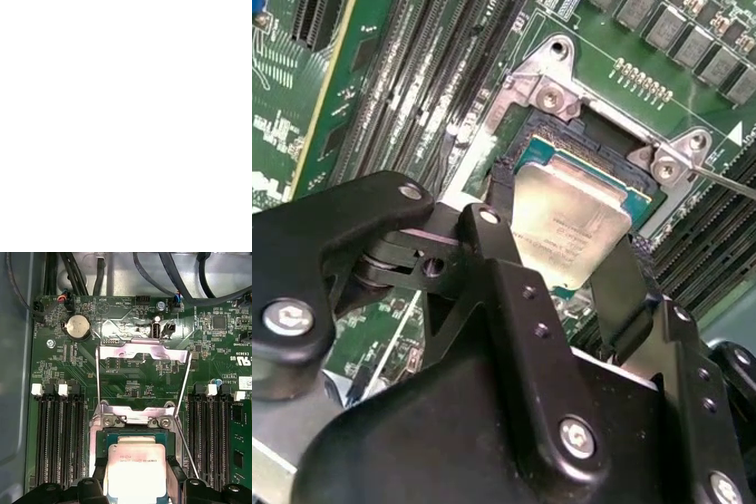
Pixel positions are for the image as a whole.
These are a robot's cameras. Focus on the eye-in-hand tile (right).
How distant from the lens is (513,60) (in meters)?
0.138

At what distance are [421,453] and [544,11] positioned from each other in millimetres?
123

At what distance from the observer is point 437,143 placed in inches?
6.08

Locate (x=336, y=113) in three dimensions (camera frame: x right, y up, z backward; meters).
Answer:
(-0.049, 0.041, -0.133)

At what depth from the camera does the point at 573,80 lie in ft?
0.458

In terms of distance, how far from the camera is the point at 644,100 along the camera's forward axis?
14.1 centimetres

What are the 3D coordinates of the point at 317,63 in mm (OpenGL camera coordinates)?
(-60, 61, -145)

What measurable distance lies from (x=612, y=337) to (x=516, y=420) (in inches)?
2.93

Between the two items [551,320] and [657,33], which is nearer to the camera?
[551,320]

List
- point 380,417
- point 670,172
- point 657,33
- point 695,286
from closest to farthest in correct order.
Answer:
point 380,417, point 657,33, point 670,172, point 695,286

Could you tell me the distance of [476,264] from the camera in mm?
96

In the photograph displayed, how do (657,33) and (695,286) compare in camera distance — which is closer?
(657,33)

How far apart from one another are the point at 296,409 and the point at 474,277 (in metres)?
0.042

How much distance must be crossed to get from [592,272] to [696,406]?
8.3 cm

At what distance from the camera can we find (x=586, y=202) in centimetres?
14.3

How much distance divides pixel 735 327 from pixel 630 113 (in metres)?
0.101

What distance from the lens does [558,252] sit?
0.156m

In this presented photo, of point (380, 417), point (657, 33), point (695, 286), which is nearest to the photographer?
point (380, 417)

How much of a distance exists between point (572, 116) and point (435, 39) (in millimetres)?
49

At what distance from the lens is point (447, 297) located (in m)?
0.111

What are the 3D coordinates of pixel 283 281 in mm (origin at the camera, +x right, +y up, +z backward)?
(-33, -4, -68)

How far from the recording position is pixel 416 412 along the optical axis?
0.061 metres

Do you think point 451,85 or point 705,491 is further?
point 451,85
